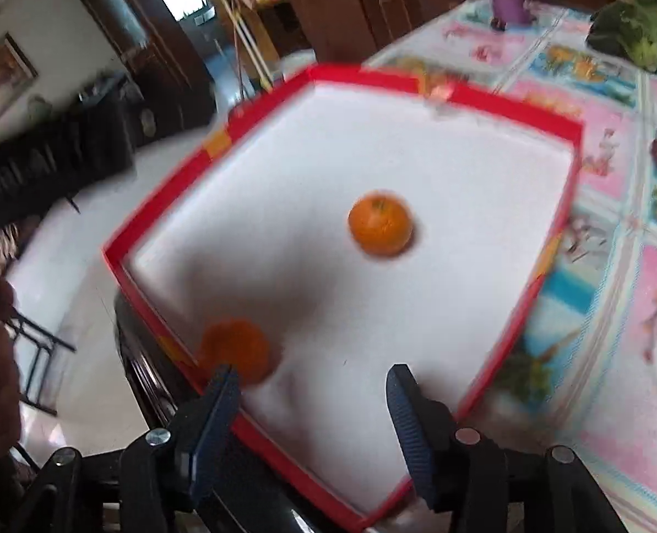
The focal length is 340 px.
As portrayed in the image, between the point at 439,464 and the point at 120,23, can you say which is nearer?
the point at 439,464

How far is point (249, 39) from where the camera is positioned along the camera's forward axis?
1665mm

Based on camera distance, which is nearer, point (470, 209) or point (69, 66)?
point (470, 209)

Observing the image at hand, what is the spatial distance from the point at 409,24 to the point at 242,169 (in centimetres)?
138.7

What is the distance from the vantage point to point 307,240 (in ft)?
0.652

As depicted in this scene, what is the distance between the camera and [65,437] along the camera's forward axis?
107.8cm

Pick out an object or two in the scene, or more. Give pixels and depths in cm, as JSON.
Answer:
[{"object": "red tray", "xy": [517, 328], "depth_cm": 11.6}]

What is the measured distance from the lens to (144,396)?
173 millimetres

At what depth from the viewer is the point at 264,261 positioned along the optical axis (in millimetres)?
199

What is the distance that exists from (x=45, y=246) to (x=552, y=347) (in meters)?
3.633

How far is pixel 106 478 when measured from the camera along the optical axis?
0.057m

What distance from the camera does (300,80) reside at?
0.982 feet

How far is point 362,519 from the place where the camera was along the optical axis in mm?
107

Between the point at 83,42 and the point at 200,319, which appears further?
the point at 83,42

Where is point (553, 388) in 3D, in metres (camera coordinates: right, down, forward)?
(0.098, 0.051, 0.116)

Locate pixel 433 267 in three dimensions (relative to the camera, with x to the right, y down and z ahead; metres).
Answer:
(0.053, 0.000, 0.165)

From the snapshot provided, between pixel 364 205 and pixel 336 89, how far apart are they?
198mm

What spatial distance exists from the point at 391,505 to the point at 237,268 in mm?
156
